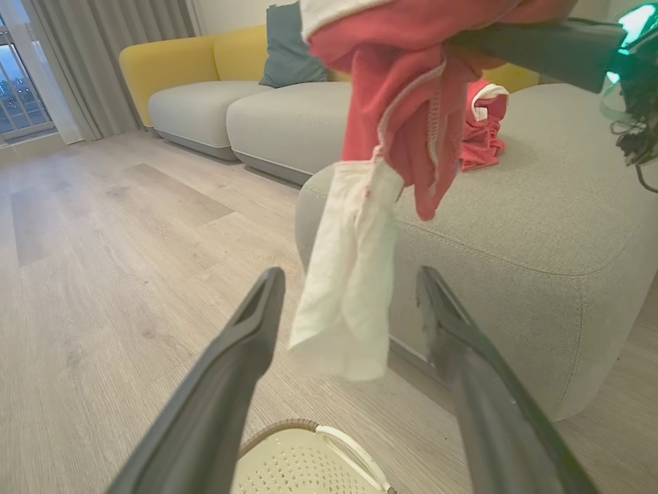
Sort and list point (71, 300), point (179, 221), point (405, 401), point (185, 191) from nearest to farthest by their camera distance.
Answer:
point (405, 401)
point (71, 300)
point (179, 221)
point (185, 191)

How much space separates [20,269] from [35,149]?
226.7 cm

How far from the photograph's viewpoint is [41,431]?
0.674 metres

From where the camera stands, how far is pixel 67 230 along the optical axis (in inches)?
57.16

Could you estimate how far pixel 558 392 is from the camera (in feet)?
1.249

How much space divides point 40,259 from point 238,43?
5.887 feet

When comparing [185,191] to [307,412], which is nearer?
[307,412]

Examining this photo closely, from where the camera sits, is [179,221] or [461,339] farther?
[179,221]

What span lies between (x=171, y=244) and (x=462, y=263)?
1092 millimetres

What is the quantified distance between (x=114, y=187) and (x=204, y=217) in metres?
0.806

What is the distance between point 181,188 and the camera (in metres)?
1.692

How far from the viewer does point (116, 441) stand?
0.632 meters

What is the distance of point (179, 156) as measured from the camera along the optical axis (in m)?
2.165

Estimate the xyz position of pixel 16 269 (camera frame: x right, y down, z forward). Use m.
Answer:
(-1.098, 0.078, 1.230)

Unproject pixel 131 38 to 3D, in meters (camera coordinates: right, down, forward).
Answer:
(-1.781, -1.887, 3.042)

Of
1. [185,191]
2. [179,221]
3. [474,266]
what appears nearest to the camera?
[474,266]

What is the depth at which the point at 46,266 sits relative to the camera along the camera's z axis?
4.010 ft

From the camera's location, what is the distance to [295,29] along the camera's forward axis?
1700 mm

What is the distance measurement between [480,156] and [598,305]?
25.8 centimetres

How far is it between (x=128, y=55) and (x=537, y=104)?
8.997 ft

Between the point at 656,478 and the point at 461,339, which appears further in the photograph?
the point at 656,478

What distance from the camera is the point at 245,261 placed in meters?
1.060

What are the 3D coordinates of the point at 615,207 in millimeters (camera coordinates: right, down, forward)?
(370, -51, 393)
